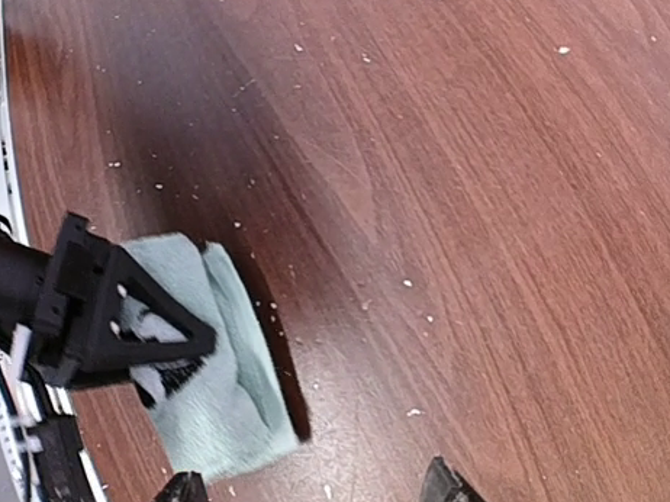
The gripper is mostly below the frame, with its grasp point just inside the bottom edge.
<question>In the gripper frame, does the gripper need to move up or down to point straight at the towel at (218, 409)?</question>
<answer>down</answer>
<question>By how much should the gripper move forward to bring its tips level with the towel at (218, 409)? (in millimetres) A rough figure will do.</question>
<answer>125</answer>
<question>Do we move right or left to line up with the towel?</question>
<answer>left</answer>
